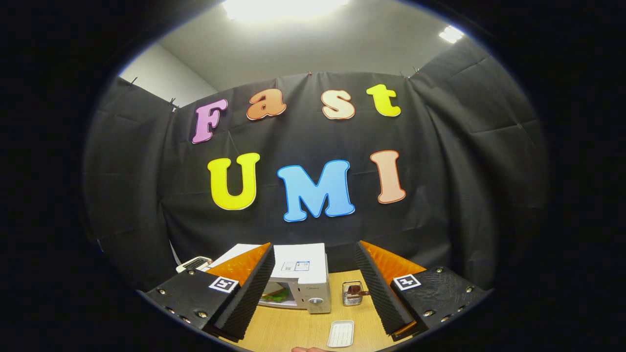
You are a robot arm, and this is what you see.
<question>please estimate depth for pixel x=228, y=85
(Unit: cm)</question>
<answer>163.7</answer>
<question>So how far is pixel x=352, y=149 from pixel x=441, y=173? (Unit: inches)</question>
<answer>21.4</answer>
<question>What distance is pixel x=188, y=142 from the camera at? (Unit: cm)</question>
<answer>67.3</answer>
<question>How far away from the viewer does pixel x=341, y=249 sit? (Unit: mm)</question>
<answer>686</answer>
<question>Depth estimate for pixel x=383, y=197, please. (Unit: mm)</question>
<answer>722</answer>
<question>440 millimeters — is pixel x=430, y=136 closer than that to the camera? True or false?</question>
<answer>False</answer>
